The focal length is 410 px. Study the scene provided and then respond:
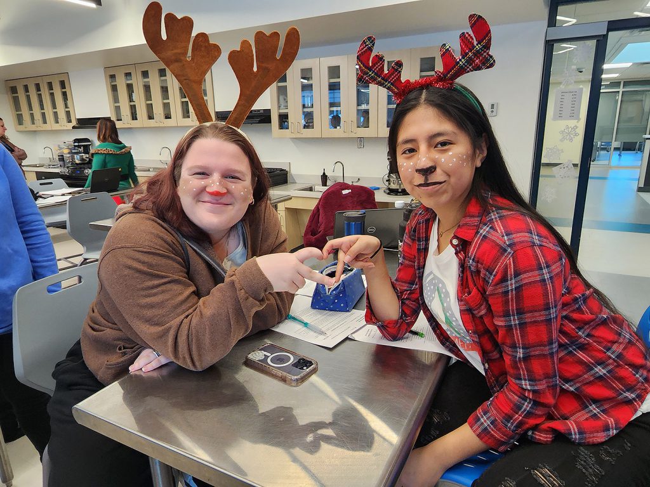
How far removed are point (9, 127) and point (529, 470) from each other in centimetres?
923

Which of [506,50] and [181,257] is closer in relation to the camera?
[181,257]

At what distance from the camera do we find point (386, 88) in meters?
1.11

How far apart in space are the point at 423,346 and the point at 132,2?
4.84 m

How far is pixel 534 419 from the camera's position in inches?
34.7

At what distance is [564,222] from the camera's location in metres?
4.21

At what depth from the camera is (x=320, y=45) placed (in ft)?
14.7

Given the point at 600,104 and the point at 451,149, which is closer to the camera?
the point at 451,149

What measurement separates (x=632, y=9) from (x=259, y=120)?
142 inches

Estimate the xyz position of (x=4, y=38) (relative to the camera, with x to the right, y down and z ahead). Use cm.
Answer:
(-431, -275, 552)

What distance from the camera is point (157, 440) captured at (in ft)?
2.46

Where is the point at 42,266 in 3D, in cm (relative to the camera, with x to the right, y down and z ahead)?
(-116, 9, 168)

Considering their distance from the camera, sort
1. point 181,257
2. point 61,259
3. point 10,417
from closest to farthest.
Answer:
1. point 181,257
2. point 10,417
3. point 61,259

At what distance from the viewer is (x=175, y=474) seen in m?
1.05

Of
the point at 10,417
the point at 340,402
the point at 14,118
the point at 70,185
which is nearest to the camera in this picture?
the point at 340,402

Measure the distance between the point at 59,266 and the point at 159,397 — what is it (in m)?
4.27

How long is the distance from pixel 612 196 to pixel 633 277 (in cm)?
446

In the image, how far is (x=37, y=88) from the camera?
6688mm

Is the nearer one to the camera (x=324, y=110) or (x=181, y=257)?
(x=181, y=257)

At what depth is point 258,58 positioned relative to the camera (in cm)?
128

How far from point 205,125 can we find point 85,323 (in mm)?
643

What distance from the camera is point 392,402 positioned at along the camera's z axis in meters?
0.85

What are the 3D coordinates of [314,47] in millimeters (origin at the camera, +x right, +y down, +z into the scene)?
(-117, -2178, 4570)
